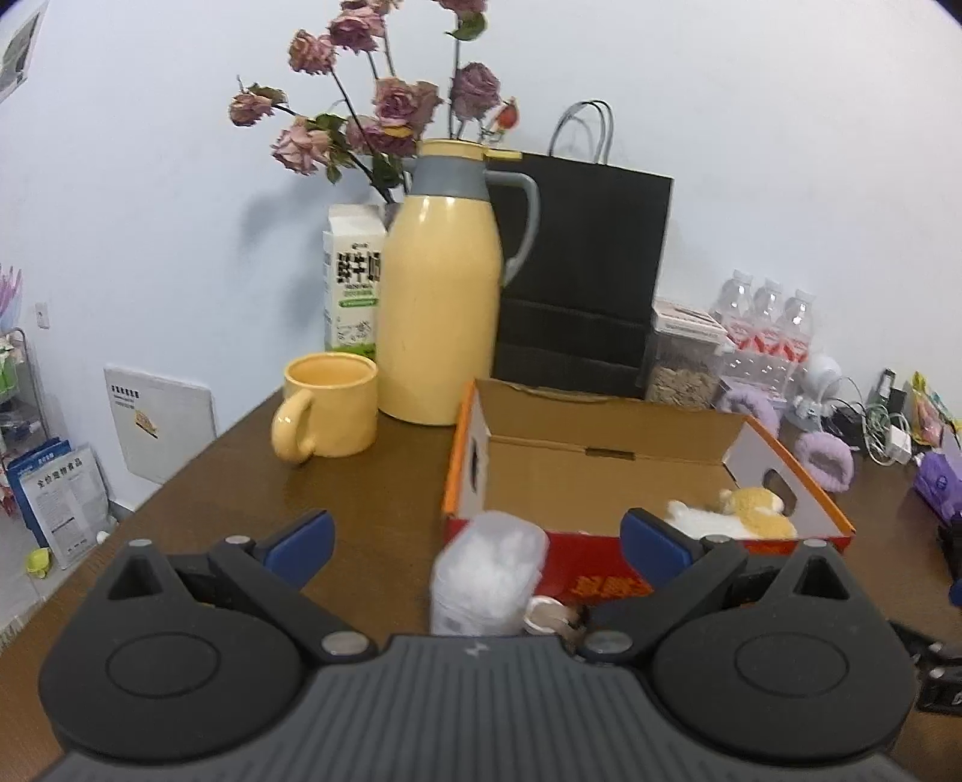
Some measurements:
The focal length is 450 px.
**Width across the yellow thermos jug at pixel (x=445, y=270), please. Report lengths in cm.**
~13.3 cm

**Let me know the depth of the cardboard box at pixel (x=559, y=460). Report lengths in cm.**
~46.1 cm

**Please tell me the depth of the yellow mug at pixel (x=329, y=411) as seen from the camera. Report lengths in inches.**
~15.7 in

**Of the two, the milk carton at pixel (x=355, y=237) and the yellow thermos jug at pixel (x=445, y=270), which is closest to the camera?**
the yellow thermos jug

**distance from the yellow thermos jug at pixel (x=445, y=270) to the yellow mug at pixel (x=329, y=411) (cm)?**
~18.0 cm

